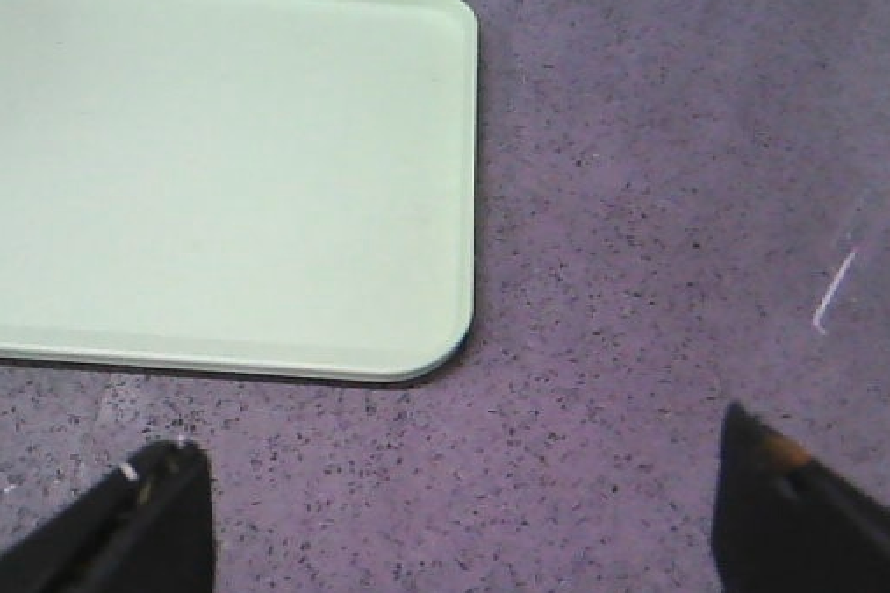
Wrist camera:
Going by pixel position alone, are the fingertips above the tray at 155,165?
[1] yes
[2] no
2
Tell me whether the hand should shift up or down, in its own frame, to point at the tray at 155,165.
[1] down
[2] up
1
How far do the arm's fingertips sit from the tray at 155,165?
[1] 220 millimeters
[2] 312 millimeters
2
